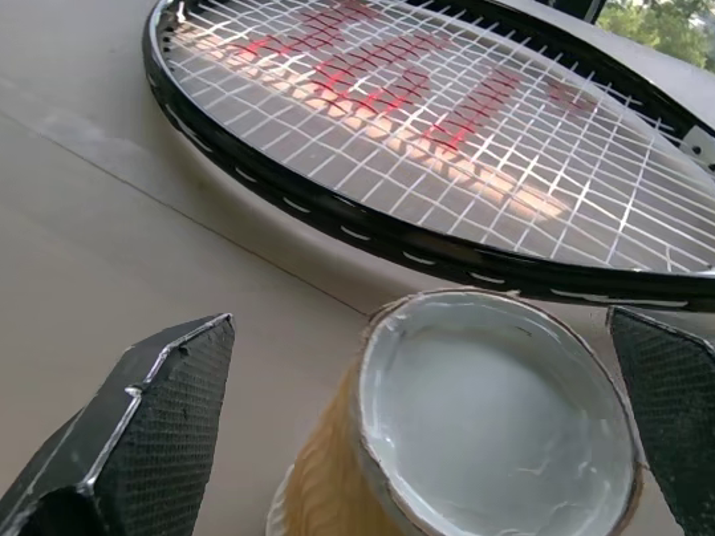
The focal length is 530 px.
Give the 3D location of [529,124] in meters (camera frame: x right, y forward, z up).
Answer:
(0.091, 0.272, 0.076)

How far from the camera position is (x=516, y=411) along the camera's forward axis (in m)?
0.094

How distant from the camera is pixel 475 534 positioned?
77 millimetres

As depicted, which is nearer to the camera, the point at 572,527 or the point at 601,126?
the point at 572,527

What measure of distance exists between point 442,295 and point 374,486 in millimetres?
39

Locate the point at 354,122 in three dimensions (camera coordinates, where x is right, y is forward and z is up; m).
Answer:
(-0.001, 0.250, 0.069)

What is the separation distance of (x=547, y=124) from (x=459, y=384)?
21.9cm

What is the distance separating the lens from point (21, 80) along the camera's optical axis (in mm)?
253

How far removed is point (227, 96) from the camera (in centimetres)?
24.7

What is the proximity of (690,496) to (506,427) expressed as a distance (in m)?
0.029

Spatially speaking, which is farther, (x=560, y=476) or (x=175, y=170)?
(x=175, y=170)

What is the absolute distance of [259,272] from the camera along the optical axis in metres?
0.208

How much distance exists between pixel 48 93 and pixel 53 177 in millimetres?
58

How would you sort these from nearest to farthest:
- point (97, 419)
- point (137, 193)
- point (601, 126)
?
point (97, 419)
point (137, 193)
point (601, 126)

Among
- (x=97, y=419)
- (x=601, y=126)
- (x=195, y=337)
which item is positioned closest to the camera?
(x=97, y=419)

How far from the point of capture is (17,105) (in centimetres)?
24.2

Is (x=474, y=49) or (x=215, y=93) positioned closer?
(x=215, y=93)

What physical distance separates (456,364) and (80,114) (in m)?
0.227

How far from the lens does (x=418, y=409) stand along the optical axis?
9.0 cm

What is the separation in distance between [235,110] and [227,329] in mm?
170

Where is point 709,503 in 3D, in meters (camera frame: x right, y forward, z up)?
(0.049, 0.070, -0.033)

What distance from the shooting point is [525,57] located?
331 millimetres

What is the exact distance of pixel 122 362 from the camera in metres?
0.075
